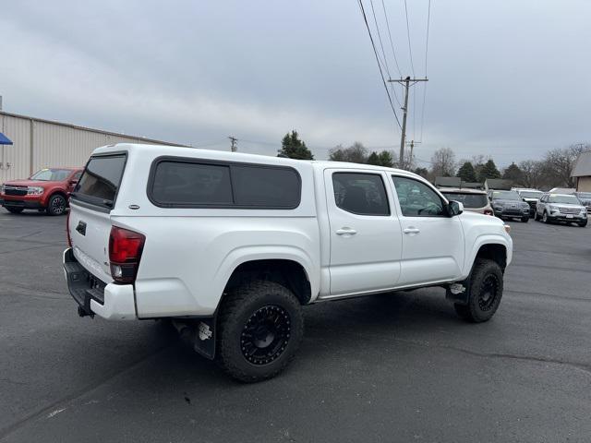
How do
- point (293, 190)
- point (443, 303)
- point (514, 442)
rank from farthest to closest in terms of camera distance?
point (443, 303), point (293, 190), point (514, 442)

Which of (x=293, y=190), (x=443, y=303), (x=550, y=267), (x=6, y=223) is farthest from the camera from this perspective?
(x=6, y=223)

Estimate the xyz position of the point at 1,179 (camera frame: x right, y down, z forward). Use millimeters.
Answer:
(-14886, -2127, 22469)

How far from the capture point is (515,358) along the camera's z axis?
4.42m

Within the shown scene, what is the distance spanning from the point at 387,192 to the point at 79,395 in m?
3.34

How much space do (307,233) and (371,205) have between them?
3.10 ft

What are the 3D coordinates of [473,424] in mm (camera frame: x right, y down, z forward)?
(1283, 1463, 3205)

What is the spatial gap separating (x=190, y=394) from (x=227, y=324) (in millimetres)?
645

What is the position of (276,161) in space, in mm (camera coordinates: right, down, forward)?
(-168, -527, 3930)

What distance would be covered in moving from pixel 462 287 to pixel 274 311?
2.66m

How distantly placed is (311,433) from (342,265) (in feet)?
5.11

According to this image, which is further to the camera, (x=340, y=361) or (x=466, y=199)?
(x=466, y=199)

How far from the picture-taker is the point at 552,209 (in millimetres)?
22766

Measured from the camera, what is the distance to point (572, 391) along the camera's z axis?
376cm

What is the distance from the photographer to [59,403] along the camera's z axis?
3.31 metres

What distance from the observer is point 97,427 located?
3.02 m

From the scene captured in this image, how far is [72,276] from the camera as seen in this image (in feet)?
13.4

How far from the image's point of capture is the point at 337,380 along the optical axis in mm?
3836

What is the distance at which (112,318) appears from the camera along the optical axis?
10.3 ft

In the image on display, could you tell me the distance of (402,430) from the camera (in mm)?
3105

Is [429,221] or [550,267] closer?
[429,221]

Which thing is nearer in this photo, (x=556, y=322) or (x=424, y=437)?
(x=424, y=437)

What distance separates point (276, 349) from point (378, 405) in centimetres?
95
